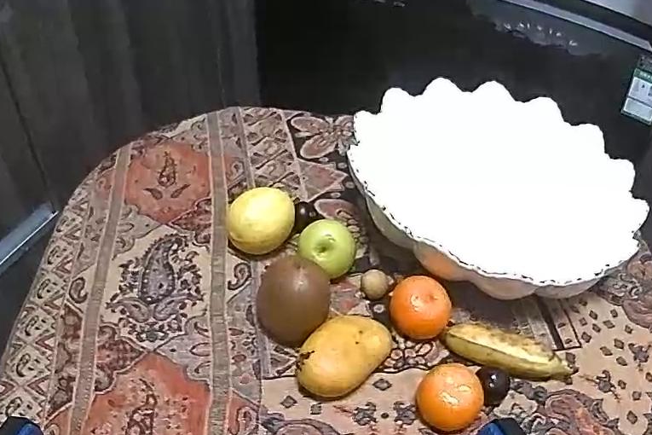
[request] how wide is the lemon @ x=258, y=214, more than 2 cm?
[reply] yes
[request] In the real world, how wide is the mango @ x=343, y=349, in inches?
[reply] I'd put it at 1.9 in.
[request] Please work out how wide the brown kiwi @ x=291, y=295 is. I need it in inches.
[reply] Close to 2.0 in.
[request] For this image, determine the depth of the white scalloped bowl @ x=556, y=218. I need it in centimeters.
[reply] It's 45.2 cm away.
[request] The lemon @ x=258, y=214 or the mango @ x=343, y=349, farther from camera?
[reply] The more distant is the lemon.
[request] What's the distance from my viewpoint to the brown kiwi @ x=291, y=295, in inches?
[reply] The depth is 14.0 in.
